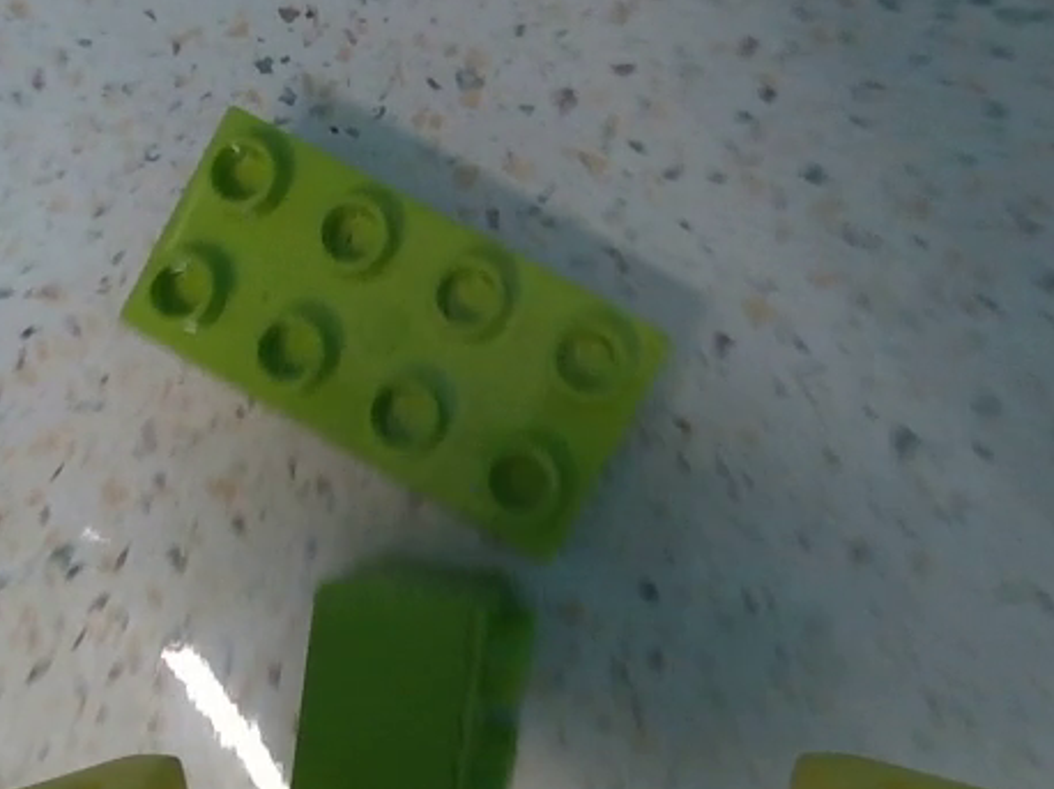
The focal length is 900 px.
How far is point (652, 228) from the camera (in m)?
0.126
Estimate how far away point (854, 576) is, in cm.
12.2
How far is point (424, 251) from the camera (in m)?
0.110
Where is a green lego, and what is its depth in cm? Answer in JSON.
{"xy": [436, 353], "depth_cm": 10.9}
